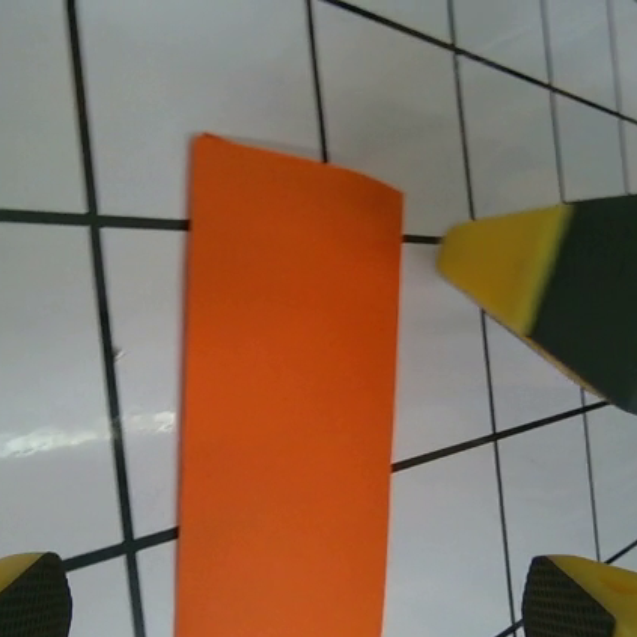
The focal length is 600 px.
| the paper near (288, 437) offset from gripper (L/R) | 2 millimeters left |
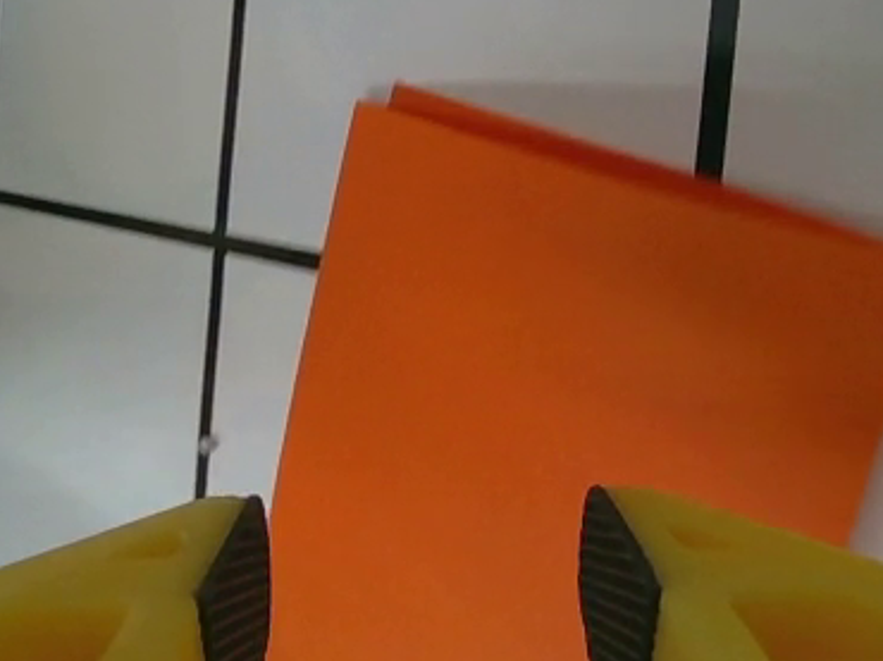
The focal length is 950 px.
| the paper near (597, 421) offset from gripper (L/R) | 25 millimeters right |
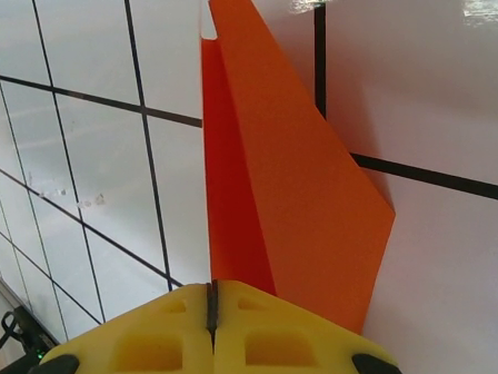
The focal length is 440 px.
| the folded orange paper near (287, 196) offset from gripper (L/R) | 21 millimeters right |
